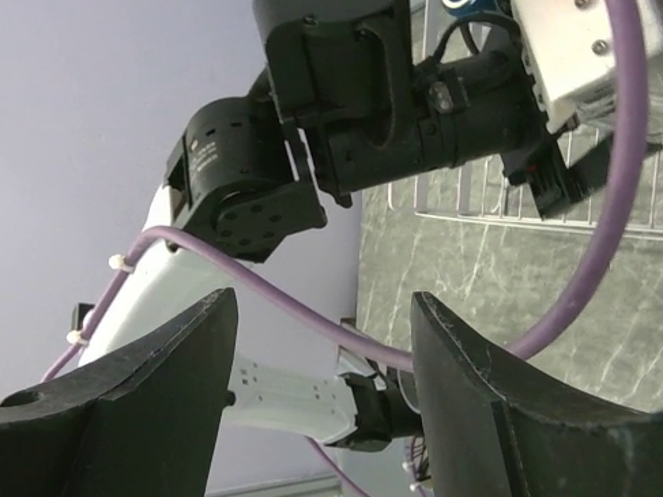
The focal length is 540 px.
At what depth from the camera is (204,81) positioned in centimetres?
84.7

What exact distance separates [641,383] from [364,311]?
20.26 inches

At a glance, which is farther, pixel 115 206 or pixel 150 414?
pixel 115 206

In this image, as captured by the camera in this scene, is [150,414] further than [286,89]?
No

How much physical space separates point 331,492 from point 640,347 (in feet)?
2.351

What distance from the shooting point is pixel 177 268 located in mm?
309

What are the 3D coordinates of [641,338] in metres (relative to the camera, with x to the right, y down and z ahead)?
(0.249, 0.072, 0.424)

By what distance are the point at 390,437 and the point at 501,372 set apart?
61.7 centimetres

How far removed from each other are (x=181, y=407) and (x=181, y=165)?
0.227 metres

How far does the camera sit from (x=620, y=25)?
0.179m

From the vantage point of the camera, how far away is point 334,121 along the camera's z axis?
25.9 cm

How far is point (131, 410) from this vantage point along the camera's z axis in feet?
0.254

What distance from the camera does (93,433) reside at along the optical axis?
0.066 metres

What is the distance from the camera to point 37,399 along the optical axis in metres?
0.075

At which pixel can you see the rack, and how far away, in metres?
(656,234), 0.411 metres

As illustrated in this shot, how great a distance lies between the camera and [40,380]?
0.806m

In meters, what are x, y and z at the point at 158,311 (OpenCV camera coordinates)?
(-0.111, 0.040, 0.345)

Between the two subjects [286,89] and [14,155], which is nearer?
[286,89]
